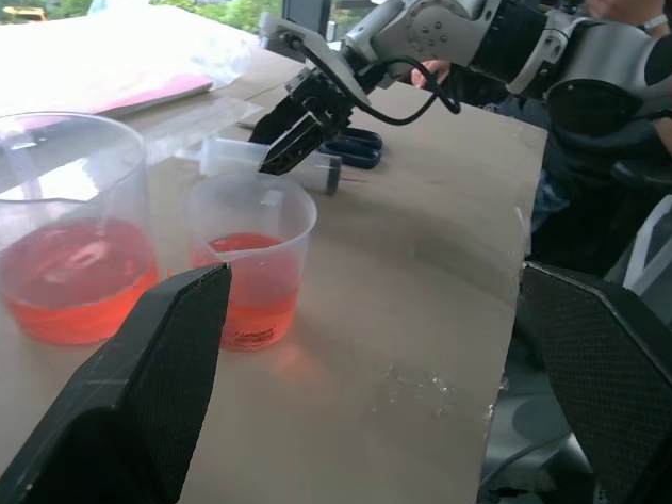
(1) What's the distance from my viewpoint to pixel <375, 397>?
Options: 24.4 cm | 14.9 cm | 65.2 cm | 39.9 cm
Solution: 24.4 cm
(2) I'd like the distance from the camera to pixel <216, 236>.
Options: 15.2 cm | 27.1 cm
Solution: 27.1 cm
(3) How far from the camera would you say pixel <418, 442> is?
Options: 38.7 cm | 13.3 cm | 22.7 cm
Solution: 22.7 cm
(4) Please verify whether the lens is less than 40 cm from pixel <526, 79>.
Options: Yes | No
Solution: Yes
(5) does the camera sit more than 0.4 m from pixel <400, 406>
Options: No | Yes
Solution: No
